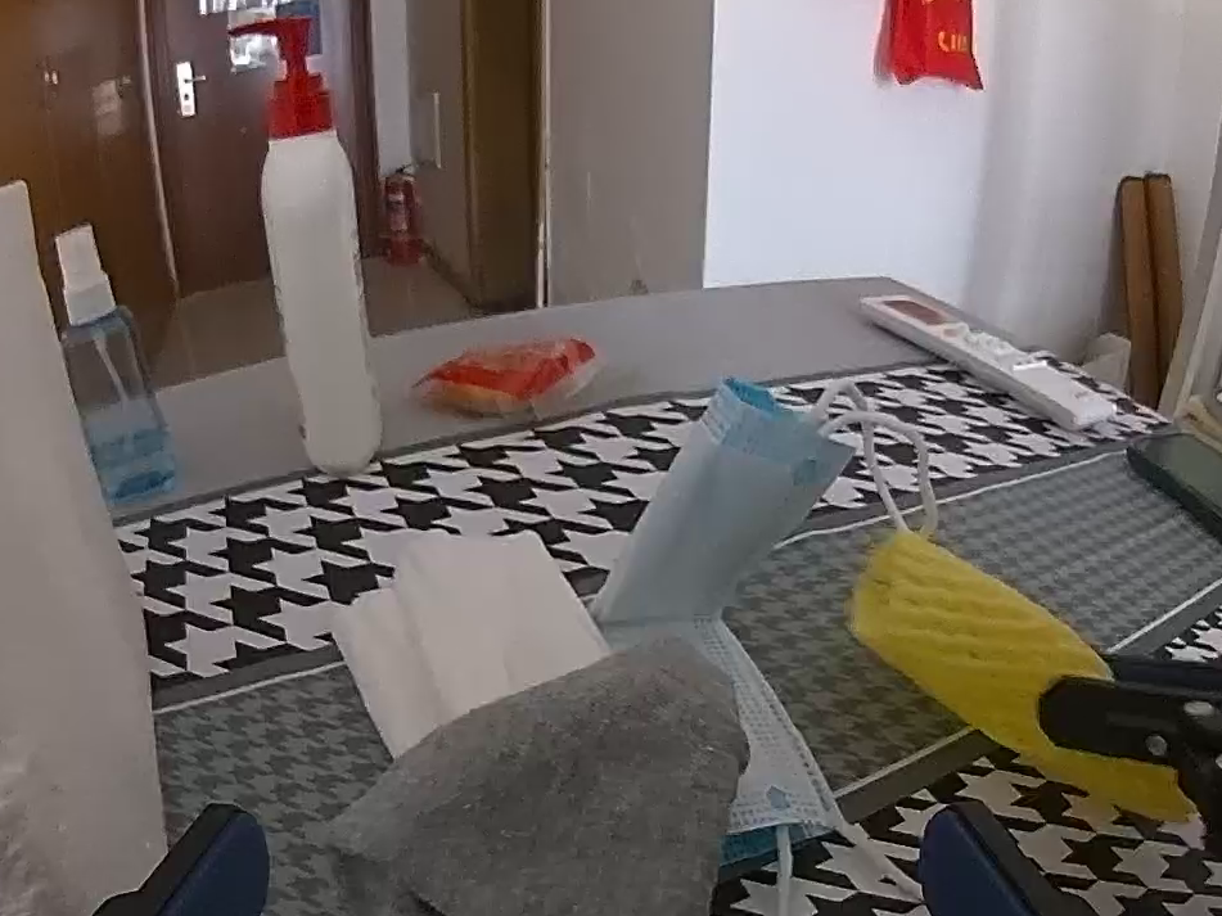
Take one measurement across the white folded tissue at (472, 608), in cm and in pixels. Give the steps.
Physical span: about 7.2 cm
Opposite edges: (349, 668), (557, 568)
Span in pixels = sqrt((557 - 349)^2 + (668 - 568)^2) = 231 px
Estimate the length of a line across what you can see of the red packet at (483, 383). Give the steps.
Physical span: about 8.9 cm
Opposite edges: (420, 394), (596, 364)
Span in pixels = sqrt((596 - 420)^2 + (394 - 364)^2) = 179 px
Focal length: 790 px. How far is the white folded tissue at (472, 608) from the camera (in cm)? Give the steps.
Depth = focal length * physical span / span in pixels = 790 * 7.2 / 231 = 24.6 cm
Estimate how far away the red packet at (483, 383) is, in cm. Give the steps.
Depth = focal length * physical span / span in pixels = 790 * 8.9 / 179 = 39.3 cm
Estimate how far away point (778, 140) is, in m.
1.245
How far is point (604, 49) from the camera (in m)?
1.433
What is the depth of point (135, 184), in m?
2.377
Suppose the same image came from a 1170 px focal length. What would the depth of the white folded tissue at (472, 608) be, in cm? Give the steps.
Depth = focal length * physical span / span in pixels = 1170 * 7.2 / 231 = 36.5 cm
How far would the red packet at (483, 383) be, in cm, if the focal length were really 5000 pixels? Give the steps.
Depth = focal length * physical span / span in pixels = 5000 * 8.9 / 179 = 248.6 cm
